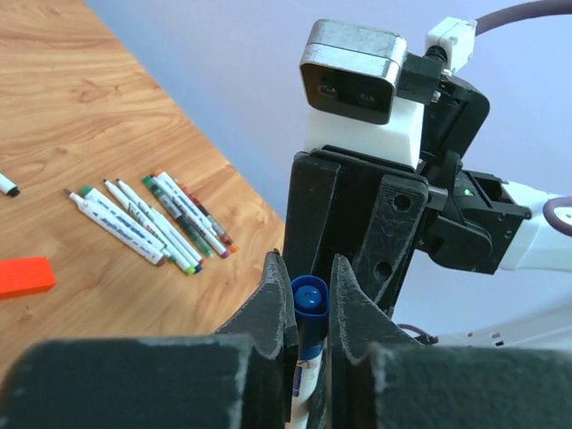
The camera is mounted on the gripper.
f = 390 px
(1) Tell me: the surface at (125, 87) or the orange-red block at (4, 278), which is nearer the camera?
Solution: orange-red block at (4, 278)
